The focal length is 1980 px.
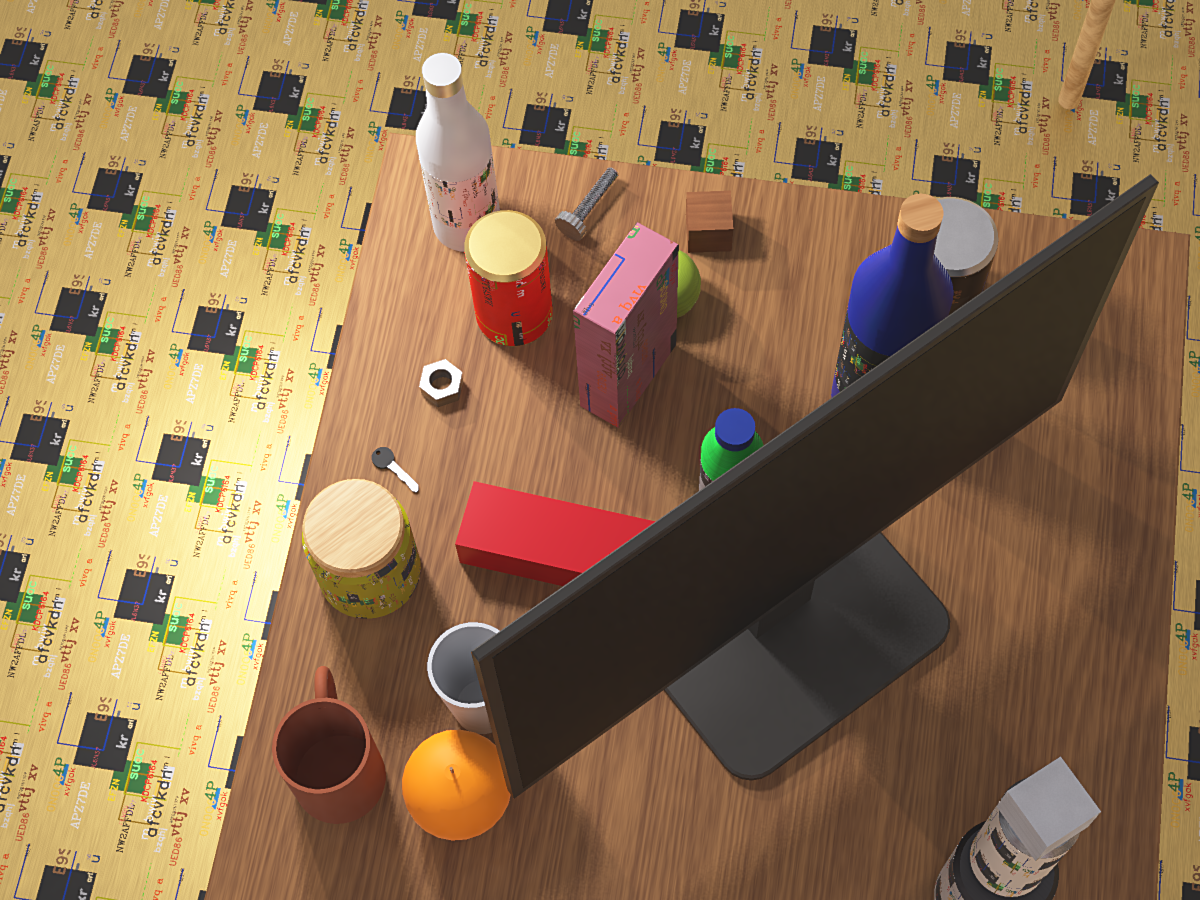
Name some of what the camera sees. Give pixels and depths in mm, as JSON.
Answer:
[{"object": "monitor", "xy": [796, 536], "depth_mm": 1362}, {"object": "can", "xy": [509, 277], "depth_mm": 1578}]

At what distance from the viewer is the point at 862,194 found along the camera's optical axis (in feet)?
5.71

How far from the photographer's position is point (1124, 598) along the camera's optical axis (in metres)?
1.58

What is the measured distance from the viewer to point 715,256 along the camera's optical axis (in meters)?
1.72

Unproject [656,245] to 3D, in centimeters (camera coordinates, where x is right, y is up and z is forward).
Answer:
(4.3, 15.7, 152.7)

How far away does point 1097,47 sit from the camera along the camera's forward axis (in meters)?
2.49

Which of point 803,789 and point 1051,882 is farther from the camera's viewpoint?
point 803,789

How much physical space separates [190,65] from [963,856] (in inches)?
67.37

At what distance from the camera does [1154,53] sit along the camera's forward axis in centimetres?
264.5

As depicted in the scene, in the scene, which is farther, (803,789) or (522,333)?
(522,333)

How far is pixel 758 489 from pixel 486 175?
52.4 cm

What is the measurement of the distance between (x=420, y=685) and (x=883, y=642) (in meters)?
0.37

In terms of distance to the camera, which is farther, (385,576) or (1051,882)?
(385,576)

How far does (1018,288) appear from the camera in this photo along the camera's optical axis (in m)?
1.24

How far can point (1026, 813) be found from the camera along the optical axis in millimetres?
1230

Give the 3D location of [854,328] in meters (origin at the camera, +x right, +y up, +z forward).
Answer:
(0.194, 0.093, 1.513)

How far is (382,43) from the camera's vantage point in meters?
2.68

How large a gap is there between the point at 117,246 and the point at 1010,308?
5.190ft
